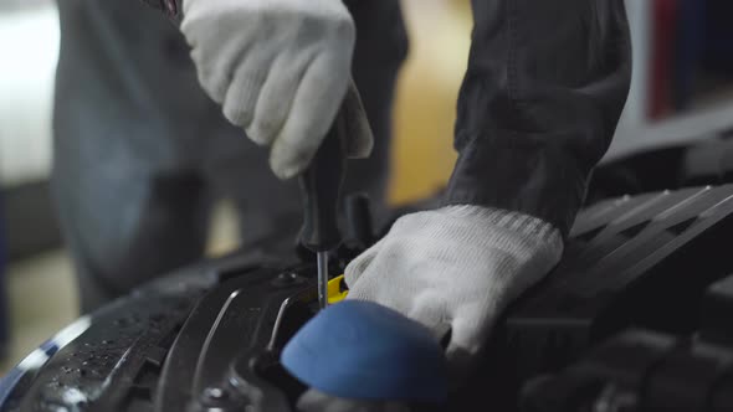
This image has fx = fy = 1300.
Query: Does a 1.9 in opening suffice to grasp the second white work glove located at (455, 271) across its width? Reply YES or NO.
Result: NO
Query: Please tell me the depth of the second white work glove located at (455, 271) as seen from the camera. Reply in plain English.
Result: Estimated at 32.8 in.
